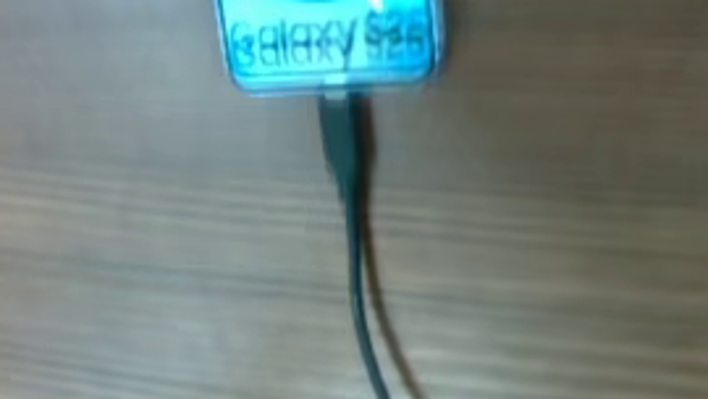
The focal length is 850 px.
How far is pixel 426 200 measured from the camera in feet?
0.86

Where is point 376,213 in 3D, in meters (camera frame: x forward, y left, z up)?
(0.270, -0.008, -0.005)

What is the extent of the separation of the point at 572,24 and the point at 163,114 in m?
0.14

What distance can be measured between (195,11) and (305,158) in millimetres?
57

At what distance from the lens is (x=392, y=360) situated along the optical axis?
28.0 centimetres

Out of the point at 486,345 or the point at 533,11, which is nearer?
the point at 533,11

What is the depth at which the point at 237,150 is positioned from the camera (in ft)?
0.94

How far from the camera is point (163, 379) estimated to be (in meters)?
0.32

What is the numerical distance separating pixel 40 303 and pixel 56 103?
0.252ft

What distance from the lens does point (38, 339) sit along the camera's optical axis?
0.34 metres

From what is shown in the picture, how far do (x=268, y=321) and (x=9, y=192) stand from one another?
10.9 centimetres

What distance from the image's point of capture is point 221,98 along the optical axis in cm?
28.4

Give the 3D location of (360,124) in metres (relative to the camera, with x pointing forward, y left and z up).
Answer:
(0.265, -0.003, 0.023)

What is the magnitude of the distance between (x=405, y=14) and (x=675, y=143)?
8.4 cm

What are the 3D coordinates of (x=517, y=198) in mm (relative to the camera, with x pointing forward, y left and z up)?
(249, -49, 0)

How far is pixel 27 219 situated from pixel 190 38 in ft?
0.32

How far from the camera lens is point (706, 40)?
8.48 inches

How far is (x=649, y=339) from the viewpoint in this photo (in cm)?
24.0

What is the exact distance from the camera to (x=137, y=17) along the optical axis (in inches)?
11.44
